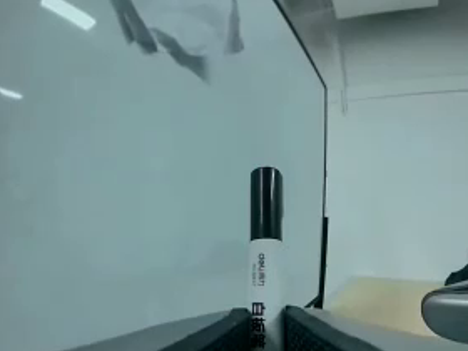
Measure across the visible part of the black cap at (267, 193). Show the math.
Actual size ~ 3.6 cm
Endpoints: (267, 167), (267, 238)
Size in the image = 238 - 167 = 71 px
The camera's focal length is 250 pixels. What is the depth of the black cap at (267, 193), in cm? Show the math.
Depth = focal length * actual size / size in the image = 250 * 3.6 / 71 = 12.7 cm
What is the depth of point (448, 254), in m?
1.502
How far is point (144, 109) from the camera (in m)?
0.290
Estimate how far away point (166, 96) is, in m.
0.318
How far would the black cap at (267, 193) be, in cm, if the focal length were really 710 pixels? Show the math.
Depth = focal length * actual size / size in the image = 710 * 3.6 / 71 = 36.0 cm
